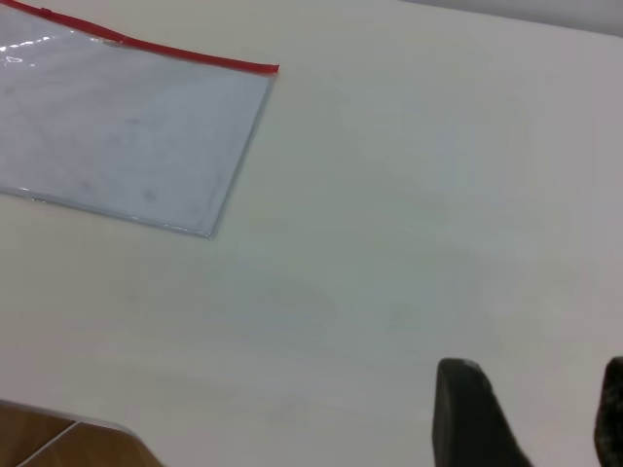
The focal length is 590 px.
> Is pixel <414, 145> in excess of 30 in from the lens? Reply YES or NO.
NO
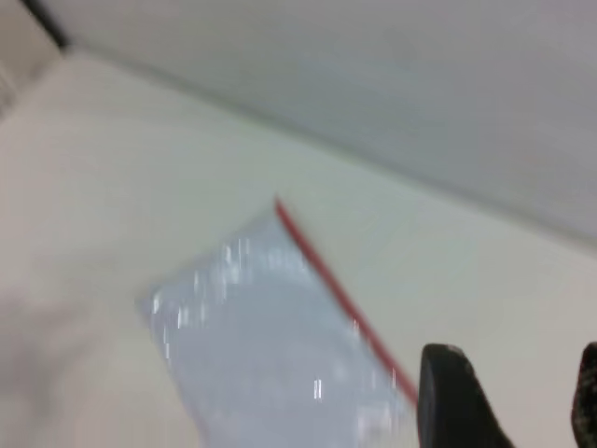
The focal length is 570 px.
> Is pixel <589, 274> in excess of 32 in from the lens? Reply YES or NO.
NO
